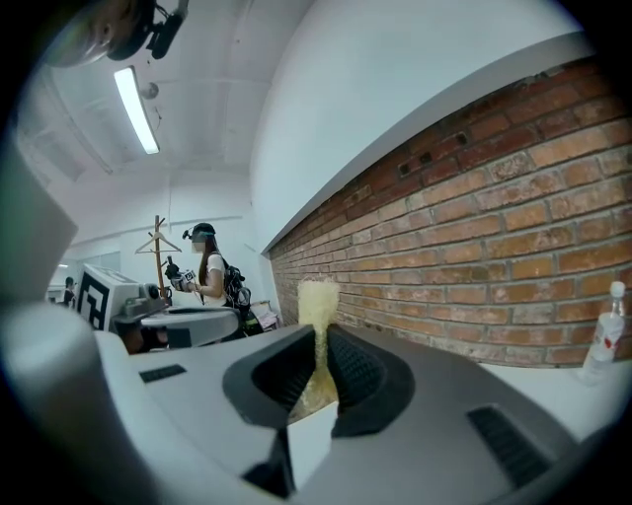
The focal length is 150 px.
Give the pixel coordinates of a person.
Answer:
(208, 274)

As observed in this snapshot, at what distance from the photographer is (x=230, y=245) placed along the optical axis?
7.444 feet

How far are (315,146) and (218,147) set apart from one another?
8.087 ft

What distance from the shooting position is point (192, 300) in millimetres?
1821

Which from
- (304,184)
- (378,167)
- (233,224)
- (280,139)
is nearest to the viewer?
(378,167)

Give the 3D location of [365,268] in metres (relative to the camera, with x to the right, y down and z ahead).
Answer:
(0.195, 0.076, 0.638)

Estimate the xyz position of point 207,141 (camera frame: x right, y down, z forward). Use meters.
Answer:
(-1.775, -1.722, 1.671)

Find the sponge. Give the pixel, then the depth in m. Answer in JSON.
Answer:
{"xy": [318, 299], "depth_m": 0.104}

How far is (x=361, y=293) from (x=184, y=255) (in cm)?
267.9

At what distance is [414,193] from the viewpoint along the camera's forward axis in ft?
1.34

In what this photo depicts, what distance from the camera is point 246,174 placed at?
2.55m

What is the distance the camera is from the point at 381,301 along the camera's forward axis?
1.893ft

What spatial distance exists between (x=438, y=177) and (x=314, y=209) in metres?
0.65

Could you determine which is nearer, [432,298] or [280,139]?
[432,298]

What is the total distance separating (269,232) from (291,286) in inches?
25.12

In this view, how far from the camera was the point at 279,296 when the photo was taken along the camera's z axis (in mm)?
2194

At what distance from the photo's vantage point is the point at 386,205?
19.88 inches

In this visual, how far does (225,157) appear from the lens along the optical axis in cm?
210.0

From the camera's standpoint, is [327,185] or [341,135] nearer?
[341,135]
